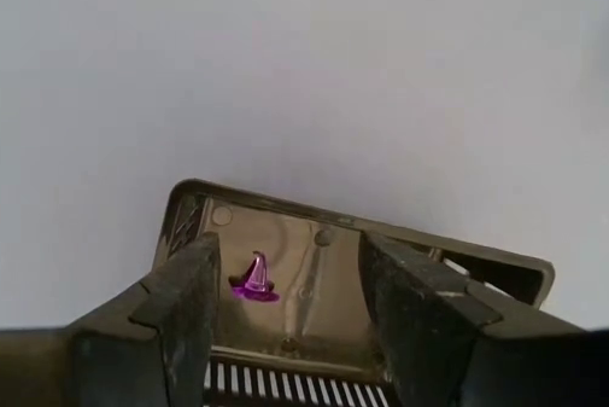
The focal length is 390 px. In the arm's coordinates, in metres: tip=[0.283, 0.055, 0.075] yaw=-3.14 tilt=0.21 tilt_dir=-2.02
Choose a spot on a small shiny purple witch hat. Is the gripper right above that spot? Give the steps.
Small shiny purple witch hat: at (253, 286)
Going straight down, the gripper lands at: (259, 203)
Offset right in the picture: about -0.003 m
Offset up in the picture: about -0.041 m
Picture right, in the arm's axes = (cos(yaw), sin(yaw)) = (cos(-3.14), sin(-3.14)) = (-1.000, -0.002)
Picture up, in the arm's axes = (-sin(yaw), cos(yaw)) = (0.002, -1.000)
Move = offset right * picture right + offset up * picture up = -0.003 * (-1.000, -0.002) + (-0.041) * (0.002, -1.000) = (0.003, 0.041) m
Target = tip + move = (0.283, 0.055) + (0.003, 0.041) = (0.286, 0.096) m
Distance to move = sqrt(0.003^2 + 0.041^2) = 0.041 m
Lined up (within 0.02 m)? 0.041 >= 0.02, so no
